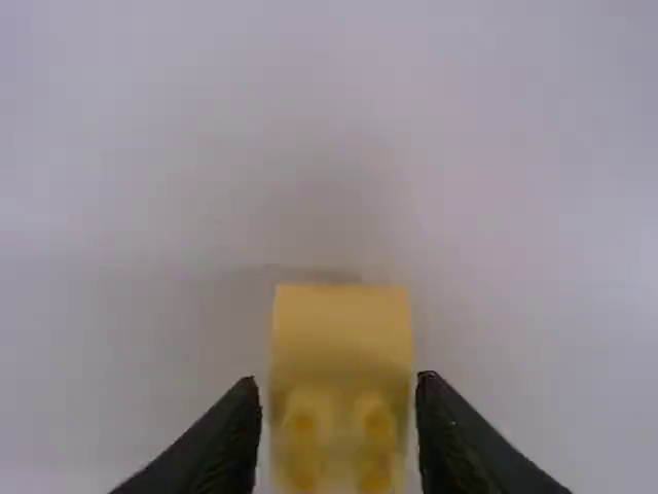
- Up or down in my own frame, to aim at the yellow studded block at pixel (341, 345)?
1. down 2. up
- 2
